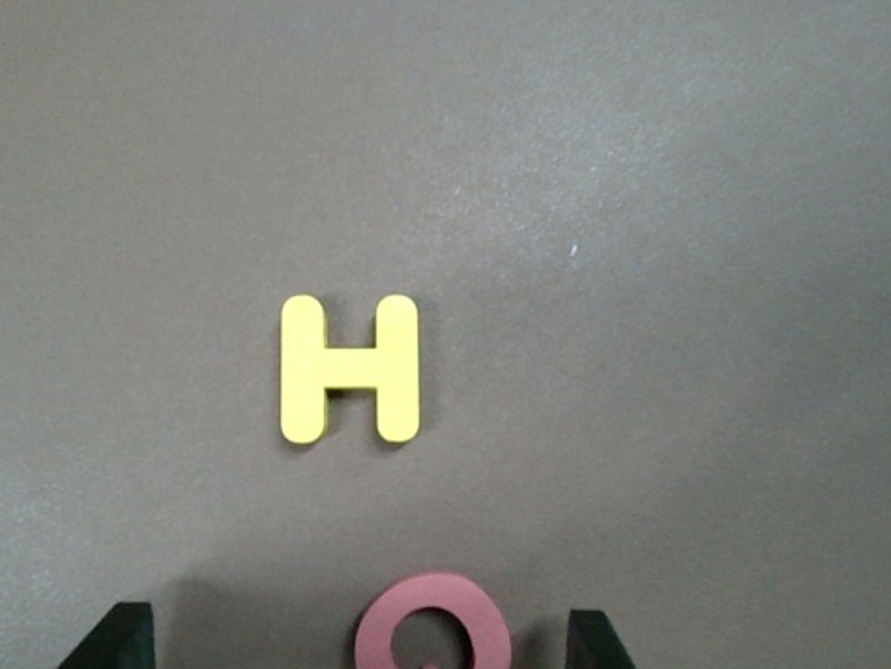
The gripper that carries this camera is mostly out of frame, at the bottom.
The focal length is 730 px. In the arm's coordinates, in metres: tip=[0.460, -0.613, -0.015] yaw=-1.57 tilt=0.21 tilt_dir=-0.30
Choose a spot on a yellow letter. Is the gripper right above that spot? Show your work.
Yellow letter: at (315, 368)
Spot straight below the gripper: (360, 646)
Gap right in the picture: about -0.009 m
Gap up in the picture: about 0.061 m
Picture right, in the arm's axes = (cos(yaw), sin(yaw)) = (cos(-1.57), sin(-1.57)) = (0.001, -1.000)
Picture up, in the arm's axes = (-sin(yaw), cos(yaw)) = (1.000, 0.001)
Move = gap right * picture right + gap up * picture up = -0.009 * (0.001, -1.000) + 0.061 * (1.000, 0.001) = (0.061, 0.009) m
Target = tip + move = (0.460, -0.613) + (0.061, 0.009) = (0.521, -0.604) m
Length of the move = sqrt(0.061^2 + 0.009^2) = 0.062 m
Lined up (within 0.02 m)? 0.062 >= 0.02, so no
